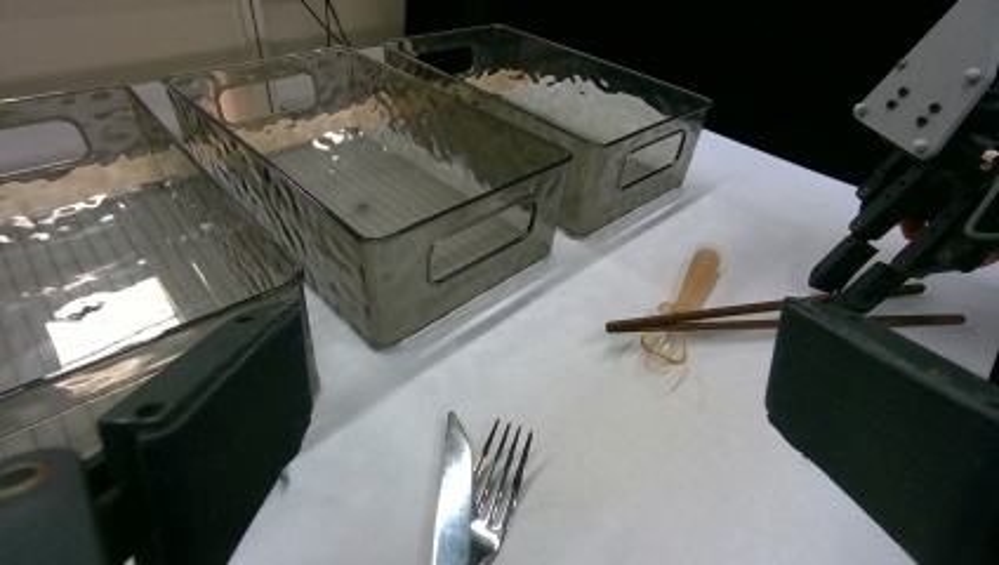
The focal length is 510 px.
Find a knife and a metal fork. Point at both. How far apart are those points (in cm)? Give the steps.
Knife: pixel (453, 523), depth ≈ 21.3 cm
Metal fork: pixel (498, 488), depth ≈ 22.7 cm
Difference in the image plane ≈ 2.1 cm
Depth difference = 22.7 − 21.3 = 1.4 cm
Distance = √(difference in the image plane² + depth difference²) = √(2.1² + 1.4²) = 2.5 cm
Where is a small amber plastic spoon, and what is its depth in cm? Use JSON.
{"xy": [663, 347], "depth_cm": 30.4}
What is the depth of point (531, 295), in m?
0.330
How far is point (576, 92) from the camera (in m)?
0.513
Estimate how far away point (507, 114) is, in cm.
37.6
